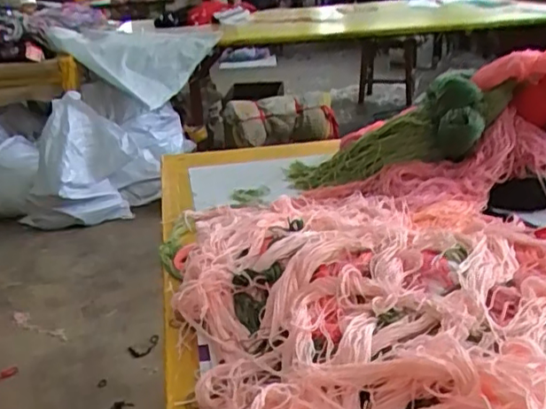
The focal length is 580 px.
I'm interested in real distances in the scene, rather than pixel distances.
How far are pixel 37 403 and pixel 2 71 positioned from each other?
1.26 m

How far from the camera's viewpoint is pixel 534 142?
2.736ft

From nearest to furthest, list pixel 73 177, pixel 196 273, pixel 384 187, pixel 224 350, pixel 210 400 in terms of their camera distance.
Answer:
pixel 210 400 → pixel 224 350 → pixel 196 273 → pixel 384 187 → pixel 73 177

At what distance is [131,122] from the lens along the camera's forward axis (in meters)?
2.37

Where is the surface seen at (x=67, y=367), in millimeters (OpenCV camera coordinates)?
(-552, 441, 1525)

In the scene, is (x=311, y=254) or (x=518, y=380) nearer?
(x=518, y=380)

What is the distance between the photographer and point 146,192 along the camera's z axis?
2.48 metres

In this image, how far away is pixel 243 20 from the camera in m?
2.81

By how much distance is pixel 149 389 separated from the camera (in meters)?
1.43

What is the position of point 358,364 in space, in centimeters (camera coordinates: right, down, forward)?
(6.2, 11.7, 42.5)

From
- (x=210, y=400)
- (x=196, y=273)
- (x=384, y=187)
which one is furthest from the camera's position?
(x=384, y=187)

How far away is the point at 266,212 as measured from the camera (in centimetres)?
68.4

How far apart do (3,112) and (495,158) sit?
7.297ft

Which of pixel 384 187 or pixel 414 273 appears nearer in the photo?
pixel 414 273

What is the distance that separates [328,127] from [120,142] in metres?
0.80

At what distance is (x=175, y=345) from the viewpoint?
0.56 m

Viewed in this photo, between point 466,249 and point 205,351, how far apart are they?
0.27 m

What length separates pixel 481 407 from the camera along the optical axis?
1.184 feet

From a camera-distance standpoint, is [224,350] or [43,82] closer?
[224,350]

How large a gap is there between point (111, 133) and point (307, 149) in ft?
4.28

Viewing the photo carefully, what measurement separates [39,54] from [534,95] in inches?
77.24

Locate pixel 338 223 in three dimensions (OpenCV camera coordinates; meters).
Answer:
(0.072, 0.021, 0.647)

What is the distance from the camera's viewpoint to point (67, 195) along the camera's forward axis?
2150 mm
